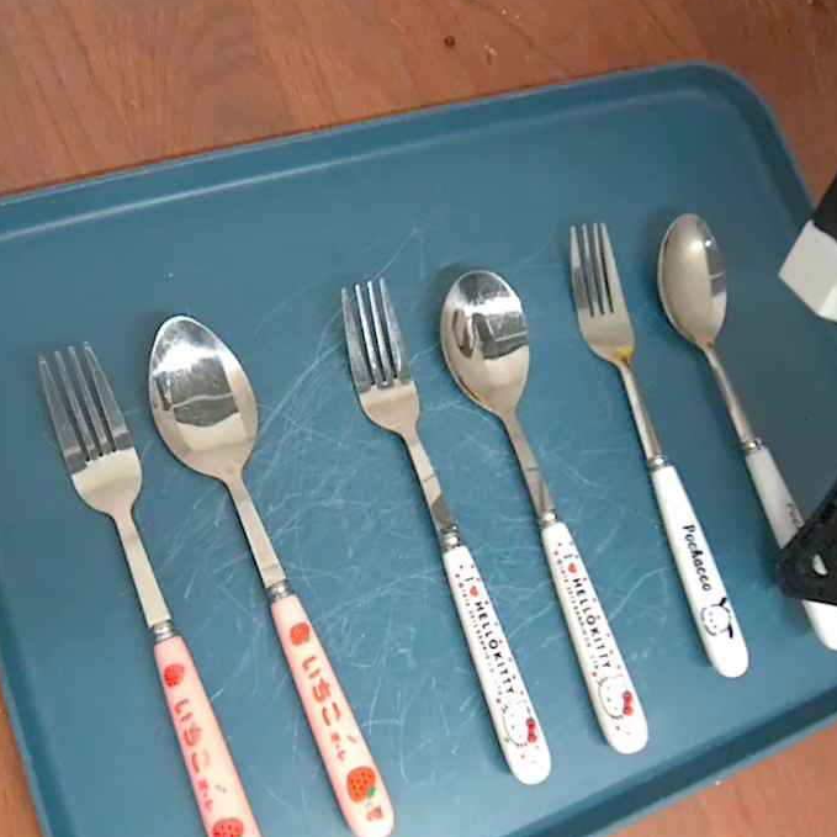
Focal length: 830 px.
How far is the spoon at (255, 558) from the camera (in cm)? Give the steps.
True span ≈ 16.2 cm
Edges: (174, 317), (331, 784)
Span in pixels = √((331 − 174)² + (784 − 317)²) = 493 px
Distance = focal length × true span ÷ span in pixels = 830 × 16.2 ÷ 493 = 27.3 cm
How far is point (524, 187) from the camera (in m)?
0.36
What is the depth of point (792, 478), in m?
0.35
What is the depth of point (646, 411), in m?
0.34
